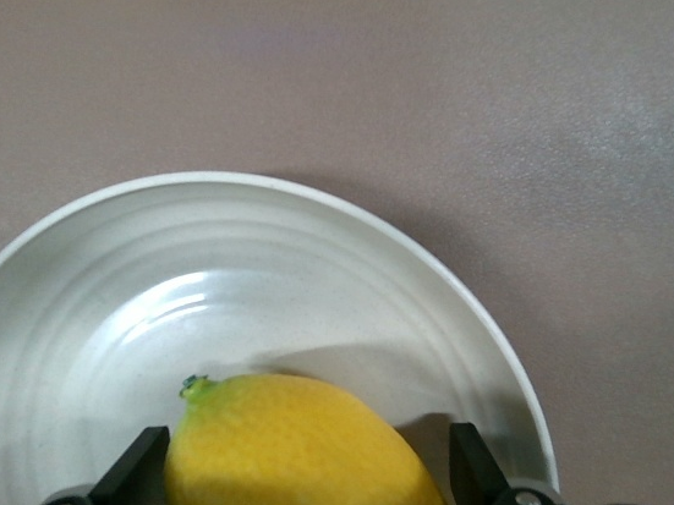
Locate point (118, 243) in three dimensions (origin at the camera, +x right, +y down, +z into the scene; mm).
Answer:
(-68, -3, 146)

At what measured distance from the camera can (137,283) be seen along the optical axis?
153 mm

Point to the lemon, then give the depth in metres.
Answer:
[303,483], 0.104 metres

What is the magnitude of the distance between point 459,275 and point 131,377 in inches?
4.44

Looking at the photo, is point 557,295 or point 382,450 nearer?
point 382,450

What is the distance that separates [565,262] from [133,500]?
0.456 feet

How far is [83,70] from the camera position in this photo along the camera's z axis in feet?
0.531

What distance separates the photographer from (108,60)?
16.0cm

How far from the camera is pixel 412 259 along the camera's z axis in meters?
0.129

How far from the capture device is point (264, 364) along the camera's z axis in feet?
0.499

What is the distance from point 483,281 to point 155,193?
10.3 centimetres

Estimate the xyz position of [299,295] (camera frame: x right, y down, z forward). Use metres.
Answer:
(-0.012, 0.013, 0.146)

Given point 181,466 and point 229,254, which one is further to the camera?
point 229,254

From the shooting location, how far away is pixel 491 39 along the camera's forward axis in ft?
0.470

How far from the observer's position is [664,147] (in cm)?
13.9

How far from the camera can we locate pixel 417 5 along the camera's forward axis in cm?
14.5

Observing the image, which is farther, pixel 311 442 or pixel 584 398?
pixel 584 398
